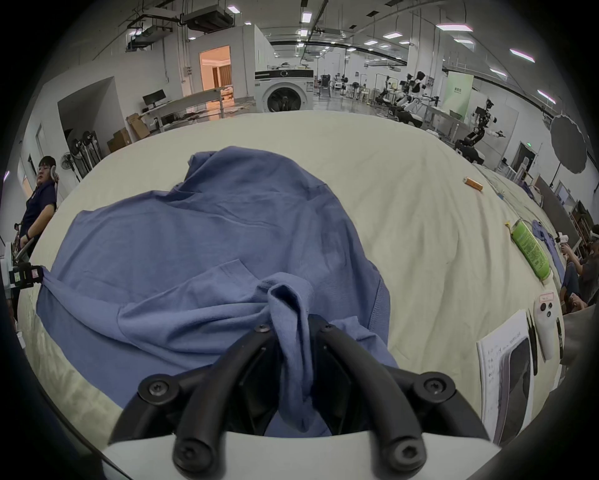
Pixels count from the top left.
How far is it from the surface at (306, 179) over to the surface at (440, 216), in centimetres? 21.6
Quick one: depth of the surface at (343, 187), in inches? 9.8
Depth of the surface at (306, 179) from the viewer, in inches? 9.3
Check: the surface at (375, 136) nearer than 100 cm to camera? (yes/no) yes
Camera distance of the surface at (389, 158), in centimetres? 32.9
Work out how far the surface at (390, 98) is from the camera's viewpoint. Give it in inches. 215.3
